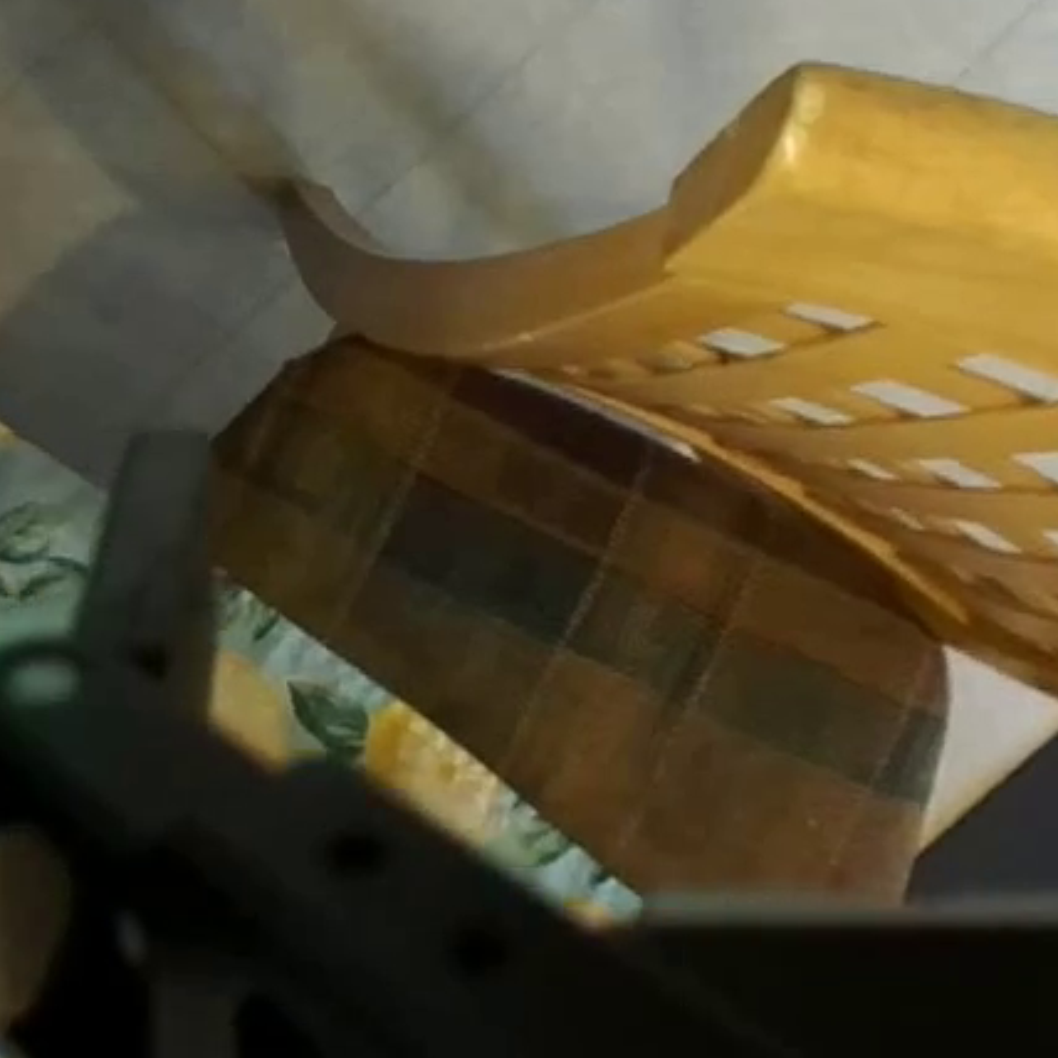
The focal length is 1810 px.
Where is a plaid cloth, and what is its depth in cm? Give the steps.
Position in the image: (592, 599)
Opposite edges: (290, 366), (913, 850)
Apparent size = √((913 − 290)² + (850 − 366)²) = 789 px
Actual size ≈ 40.0 cm
Depth = focal length × actual size / apparent size = 1810 × 40.0 / 789 = 91.8 cm
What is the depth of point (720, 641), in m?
0.89
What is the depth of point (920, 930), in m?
0.10
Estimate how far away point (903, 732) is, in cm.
90.5
